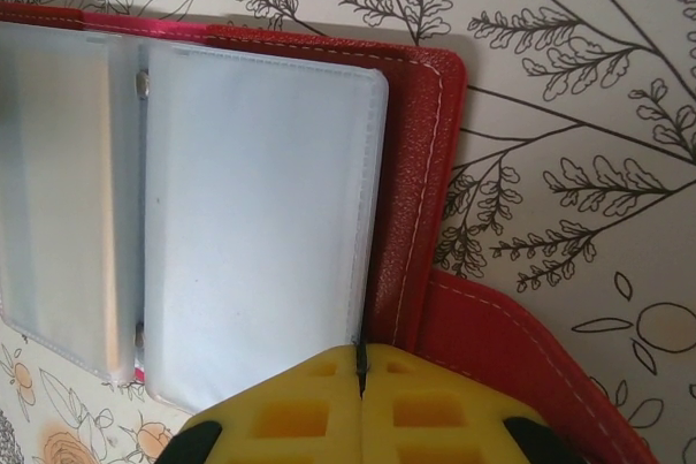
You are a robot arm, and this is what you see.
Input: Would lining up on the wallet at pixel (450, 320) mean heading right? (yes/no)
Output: Yes
